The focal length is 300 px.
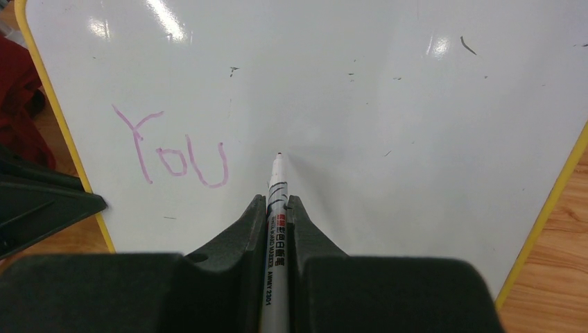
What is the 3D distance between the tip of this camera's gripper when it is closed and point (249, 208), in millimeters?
26

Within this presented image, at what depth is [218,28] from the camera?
6.89 inches

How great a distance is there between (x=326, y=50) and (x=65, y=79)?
17.6 cm

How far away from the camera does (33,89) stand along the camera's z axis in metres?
0.33

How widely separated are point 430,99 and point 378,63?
39 millimetres

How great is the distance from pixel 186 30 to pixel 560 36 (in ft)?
0.68

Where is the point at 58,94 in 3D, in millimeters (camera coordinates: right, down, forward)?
(-163, -49, 206)

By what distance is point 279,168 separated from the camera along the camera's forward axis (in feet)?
0.57

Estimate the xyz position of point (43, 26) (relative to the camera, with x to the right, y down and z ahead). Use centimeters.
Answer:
(-15.6, -8.8, 18.6)

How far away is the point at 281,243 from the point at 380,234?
0.475 feet

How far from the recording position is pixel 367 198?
8.45 inches

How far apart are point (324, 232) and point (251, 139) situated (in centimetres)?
9.2

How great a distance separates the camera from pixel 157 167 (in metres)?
0.23

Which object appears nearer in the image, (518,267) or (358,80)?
(358,80)

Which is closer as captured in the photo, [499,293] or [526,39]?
[526,39]

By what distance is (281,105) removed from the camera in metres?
0.19

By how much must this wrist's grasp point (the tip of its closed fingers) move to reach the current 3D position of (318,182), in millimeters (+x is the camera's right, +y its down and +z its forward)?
(26, -7, 65)

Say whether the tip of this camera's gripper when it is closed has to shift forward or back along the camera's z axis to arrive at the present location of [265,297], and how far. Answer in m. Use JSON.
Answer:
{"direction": "back", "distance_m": 0.063}

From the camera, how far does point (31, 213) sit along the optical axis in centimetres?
22.9

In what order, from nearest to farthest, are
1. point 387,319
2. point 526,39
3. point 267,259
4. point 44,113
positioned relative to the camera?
point 387,319 < point 267,259 < point 526,39 < point 44,113

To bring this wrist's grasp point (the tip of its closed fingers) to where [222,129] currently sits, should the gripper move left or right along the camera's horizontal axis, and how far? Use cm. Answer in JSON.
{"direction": "left", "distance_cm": 4.2}

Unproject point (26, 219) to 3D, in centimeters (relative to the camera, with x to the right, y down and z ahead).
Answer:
(-20.6, 4.2, 22.9)

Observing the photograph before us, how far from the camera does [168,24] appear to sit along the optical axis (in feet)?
0.58

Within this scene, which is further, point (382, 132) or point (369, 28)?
point (382, 132)

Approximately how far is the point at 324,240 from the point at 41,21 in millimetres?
222

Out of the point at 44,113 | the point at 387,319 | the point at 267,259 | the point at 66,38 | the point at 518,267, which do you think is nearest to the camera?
the point at 387,319

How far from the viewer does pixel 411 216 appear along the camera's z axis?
0.712 feet
